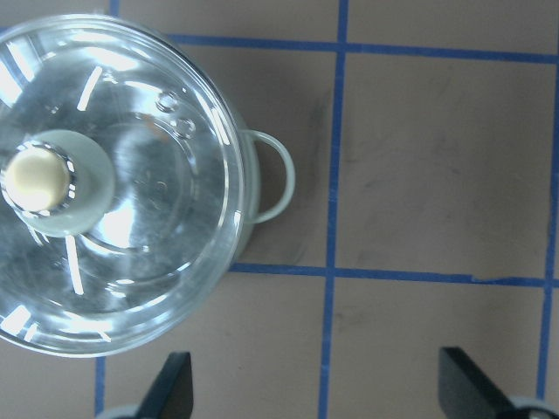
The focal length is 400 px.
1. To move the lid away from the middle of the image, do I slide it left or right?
left
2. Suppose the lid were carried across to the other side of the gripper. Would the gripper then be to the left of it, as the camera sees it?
yes
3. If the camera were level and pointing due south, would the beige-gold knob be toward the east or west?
east
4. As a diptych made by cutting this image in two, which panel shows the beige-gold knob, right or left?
left
